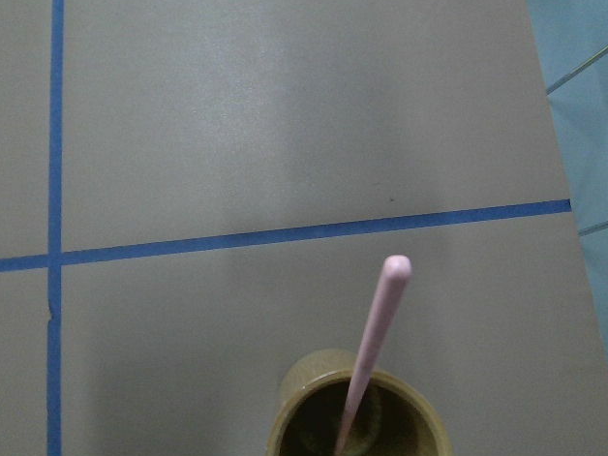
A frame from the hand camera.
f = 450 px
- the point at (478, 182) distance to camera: 353 mm
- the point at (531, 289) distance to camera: 338 mm
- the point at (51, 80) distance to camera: 367 mm
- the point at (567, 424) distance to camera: 320 mm
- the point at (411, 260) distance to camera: 341 mm
